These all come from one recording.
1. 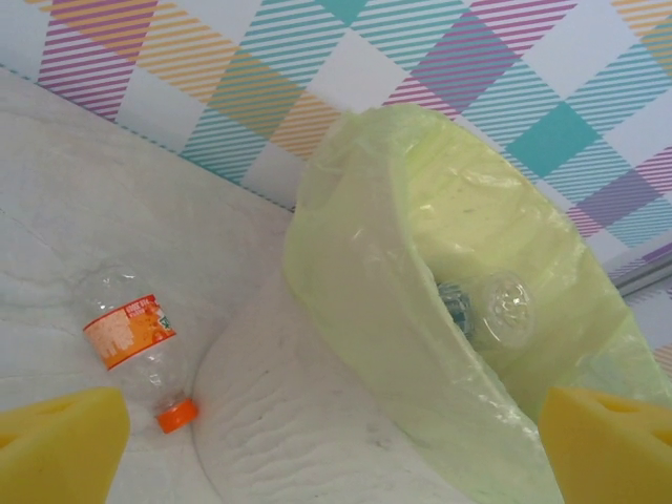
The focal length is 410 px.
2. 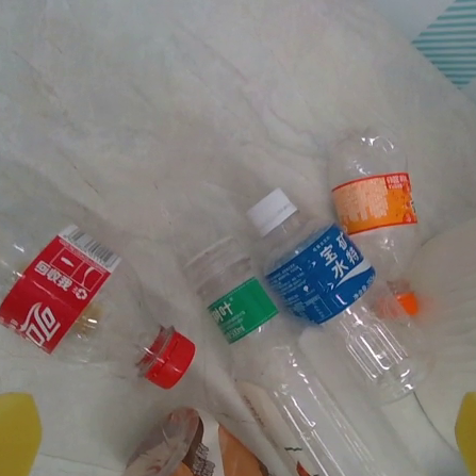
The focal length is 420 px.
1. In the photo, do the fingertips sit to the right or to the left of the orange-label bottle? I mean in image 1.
right
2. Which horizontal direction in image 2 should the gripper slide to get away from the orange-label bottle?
left
